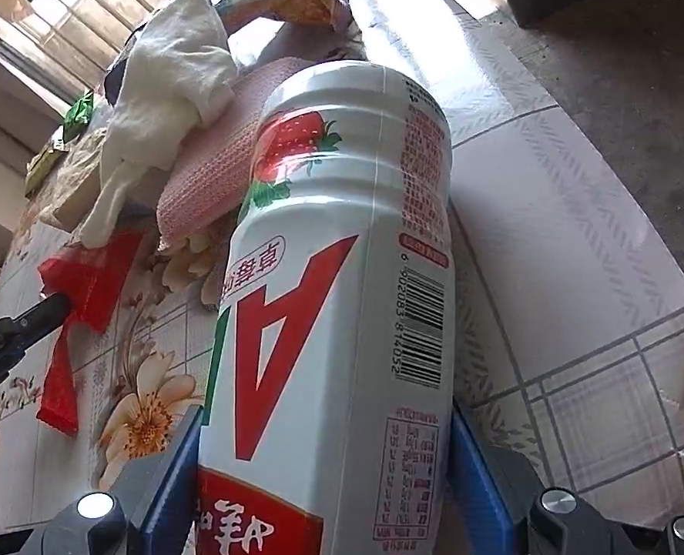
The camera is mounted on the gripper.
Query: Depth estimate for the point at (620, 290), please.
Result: About 11.9 centimetres.
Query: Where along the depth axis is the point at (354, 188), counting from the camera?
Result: About 11.4 centimetres.
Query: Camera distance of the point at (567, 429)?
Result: About 11.1 centimetres.
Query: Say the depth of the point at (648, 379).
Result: About 10.4 centimetres.
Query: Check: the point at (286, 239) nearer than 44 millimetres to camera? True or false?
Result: False.
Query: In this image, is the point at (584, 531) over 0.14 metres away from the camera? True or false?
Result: False.
